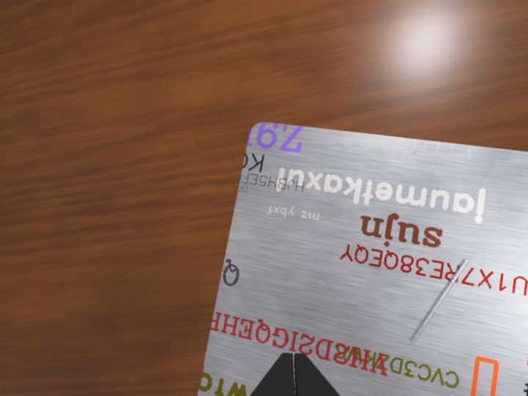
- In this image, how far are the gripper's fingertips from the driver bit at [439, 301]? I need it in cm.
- Approximately 19.7 cm.
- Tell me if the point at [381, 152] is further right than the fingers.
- yes
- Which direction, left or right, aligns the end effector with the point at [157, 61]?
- That's left.
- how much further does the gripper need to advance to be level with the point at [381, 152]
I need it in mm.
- 206 mm from the fingertips.
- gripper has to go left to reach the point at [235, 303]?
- yes
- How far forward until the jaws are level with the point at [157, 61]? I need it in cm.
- 29.5 cm in the pointing direction.
